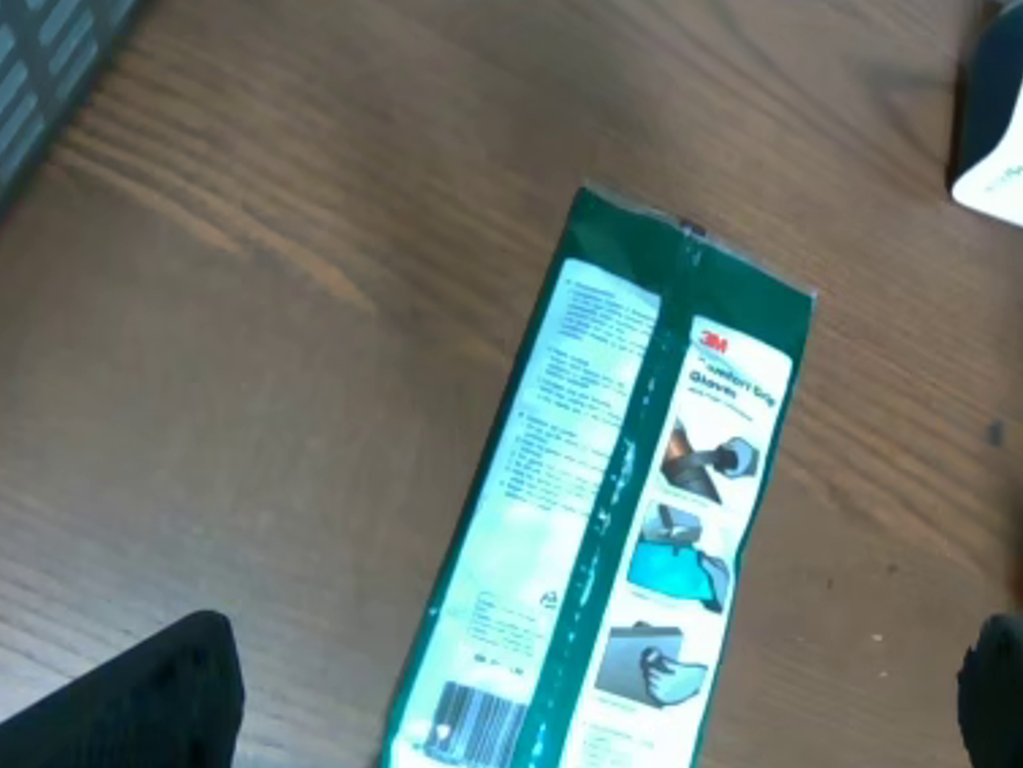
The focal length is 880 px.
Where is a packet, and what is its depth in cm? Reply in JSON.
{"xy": [549, 712], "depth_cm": 37.0}
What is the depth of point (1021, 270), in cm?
52.5
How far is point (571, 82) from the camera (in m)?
0.453
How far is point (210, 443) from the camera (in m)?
0.363
